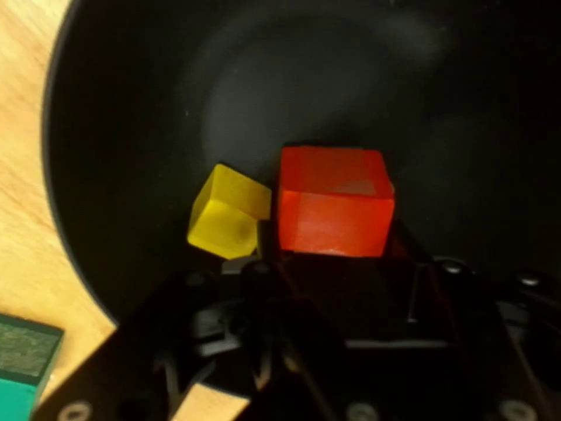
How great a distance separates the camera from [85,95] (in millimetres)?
117

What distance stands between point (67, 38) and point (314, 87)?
0.325ft

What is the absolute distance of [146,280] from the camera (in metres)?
0.151

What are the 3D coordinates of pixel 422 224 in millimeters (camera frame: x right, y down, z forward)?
(62, 6, 191)

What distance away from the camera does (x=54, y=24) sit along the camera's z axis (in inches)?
6.06

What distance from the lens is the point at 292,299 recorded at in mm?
103

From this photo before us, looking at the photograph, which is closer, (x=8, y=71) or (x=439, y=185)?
(x=8, y=71)

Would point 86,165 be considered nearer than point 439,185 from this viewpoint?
Yes

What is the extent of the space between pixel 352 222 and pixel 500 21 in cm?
8.4

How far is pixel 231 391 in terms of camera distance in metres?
0.146

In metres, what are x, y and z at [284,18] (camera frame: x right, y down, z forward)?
(0.001, -0.072, 0.161)

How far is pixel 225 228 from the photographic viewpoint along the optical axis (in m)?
0.167

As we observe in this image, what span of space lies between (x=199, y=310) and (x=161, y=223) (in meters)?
0.065

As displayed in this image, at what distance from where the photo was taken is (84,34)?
0.346ft

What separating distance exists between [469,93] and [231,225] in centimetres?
10.7

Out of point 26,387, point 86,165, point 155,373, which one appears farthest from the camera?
point 26,387

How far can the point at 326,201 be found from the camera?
14.9 cm

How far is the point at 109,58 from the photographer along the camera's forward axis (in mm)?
120

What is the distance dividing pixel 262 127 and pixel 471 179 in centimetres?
8.9

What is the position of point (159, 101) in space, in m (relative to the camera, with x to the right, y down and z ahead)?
(-0.044, -0.040, 0.154)

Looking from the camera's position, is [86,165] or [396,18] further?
[396,18]

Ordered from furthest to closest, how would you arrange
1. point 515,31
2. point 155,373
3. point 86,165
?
point 515,31, point 86,165, point 155,373

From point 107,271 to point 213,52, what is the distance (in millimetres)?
88
